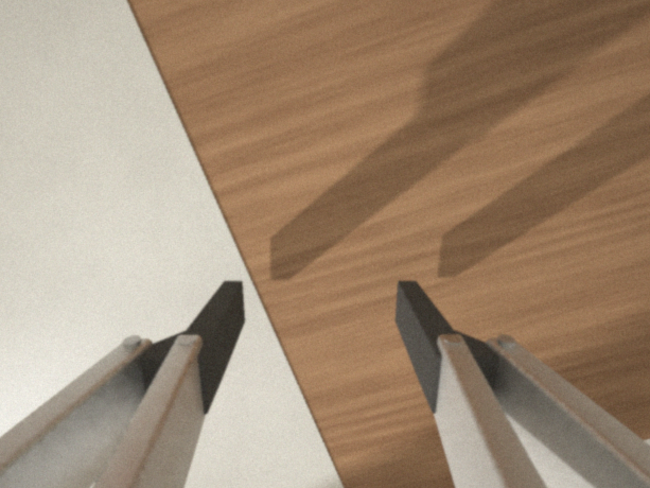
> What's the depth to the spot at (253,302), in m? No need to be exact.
The spot at (253,302) sits about 0.16m away.
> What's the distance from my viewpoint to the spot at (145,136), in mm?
Depth: 140mm.
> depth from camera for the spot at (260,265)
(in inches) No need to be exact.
Roughly 6in.
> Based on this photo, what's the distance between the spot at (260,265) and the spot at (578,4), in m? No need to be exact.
Close to 0.16m.
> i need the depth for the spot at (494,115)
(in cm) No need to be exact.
I'd estimate 14cm.
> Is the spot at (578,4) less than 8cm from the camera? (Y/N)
N.
